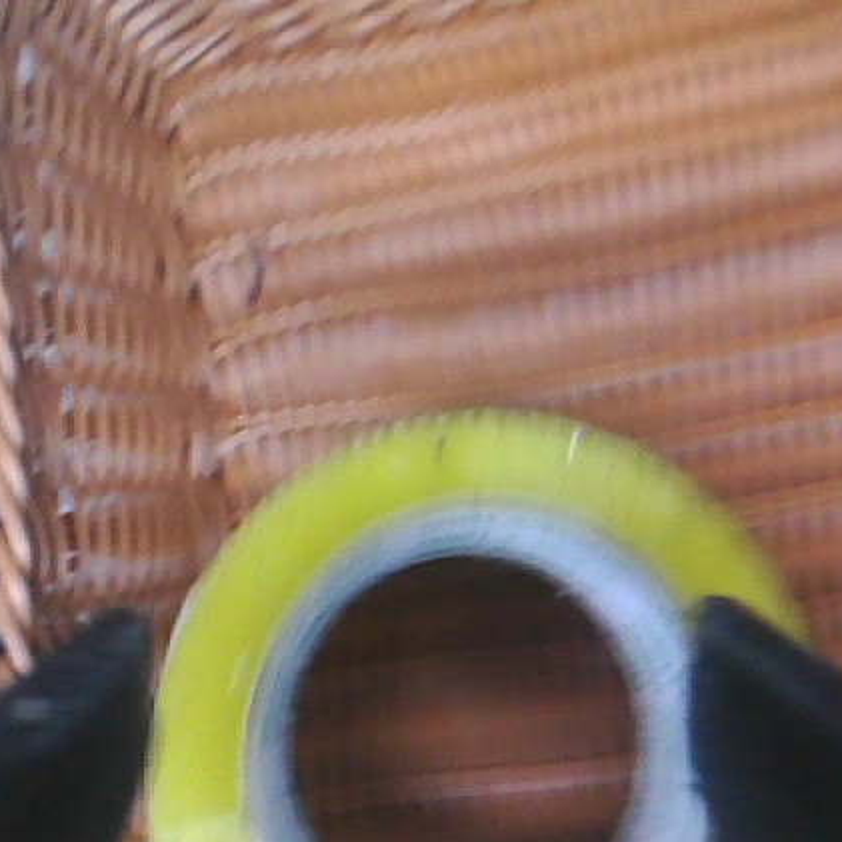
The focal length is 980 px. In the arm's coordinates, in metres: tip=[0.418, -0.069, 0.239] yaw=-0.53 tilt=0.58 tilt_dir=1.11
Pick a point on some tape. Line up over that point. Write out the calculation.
Tape: at (431, 471)
Spot straight below the gripper: (415, 692)
Offset right in the picture ~ 0.003 m
Offset up in the picture ~ 0.041 m
Picture right, in the arm's axes = (cos(yaw), sin(yaw)) = (cos(-0.53), sin(-0.53)) = (0.863, -0.506)
Picture up, in the arm's axes = (-sin(yaw), cos(yaw)) = (0.506, 0.863)
Move = offset right * picture right + offset up * picture up = 0.003 * (0.863, -0.506) + 0.041 * (0.506, 0.863) = (0.023, 0.034) m
New position = tip + move = (0.418, -0.069) + (0.023, 0.034) = (0.441, -0.035) m
Length of the move = sqrt(0.023**2 + 0.034**2) = 0.041 m
Lined up to begin with (within 0.02 m)? 0.041 >= 0.02, so no
